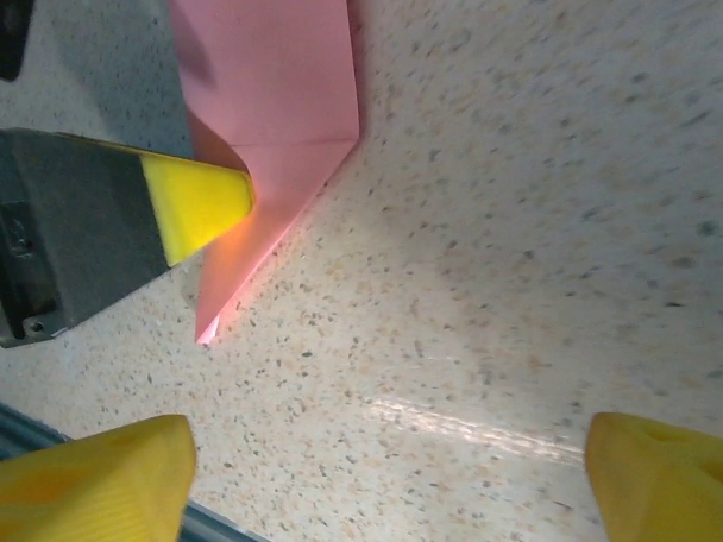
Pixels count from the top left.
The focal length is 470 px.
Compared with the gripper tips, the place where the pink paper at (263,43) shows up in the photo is higher.
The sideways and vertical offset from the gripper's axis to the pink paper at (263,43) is 5.2 cm to the left and 7.0 cm up.
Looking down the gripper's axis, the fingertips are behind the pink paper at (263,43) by 14.8 cm.
